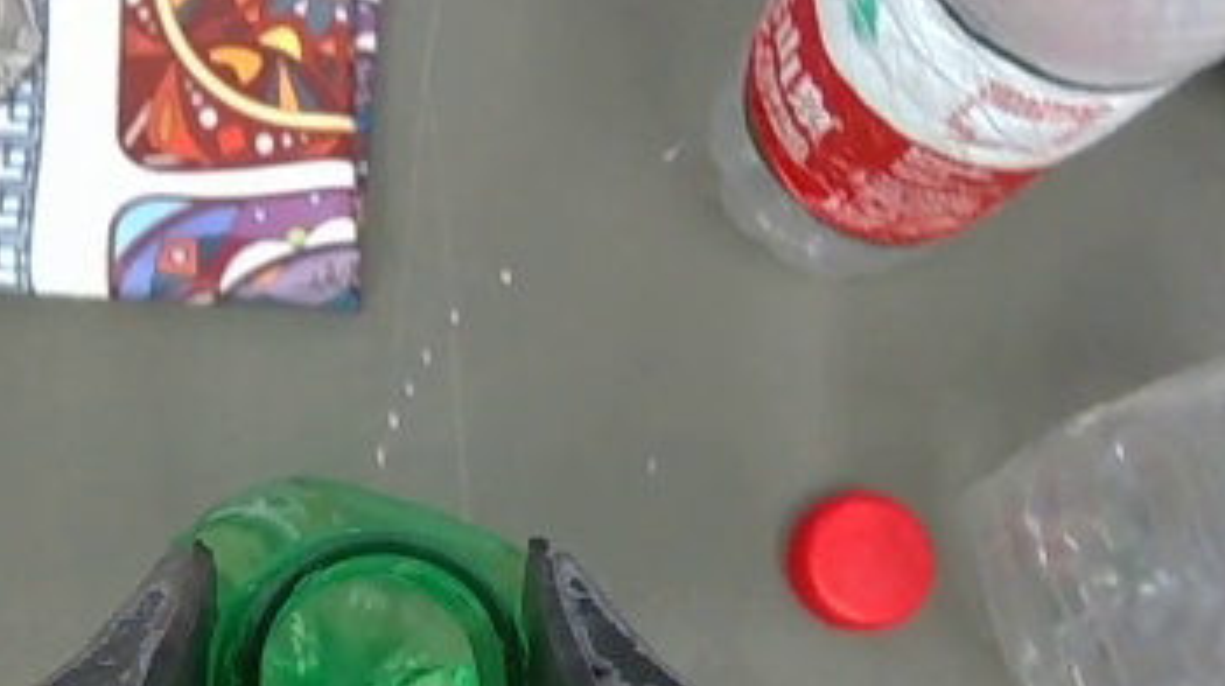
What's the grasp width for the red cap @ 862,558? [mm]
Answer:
~34 mm.
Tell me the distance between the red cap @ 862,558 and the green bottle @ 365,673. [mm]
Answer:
~192 mm.
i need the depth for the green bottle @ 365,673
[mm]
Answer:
~152 mm.
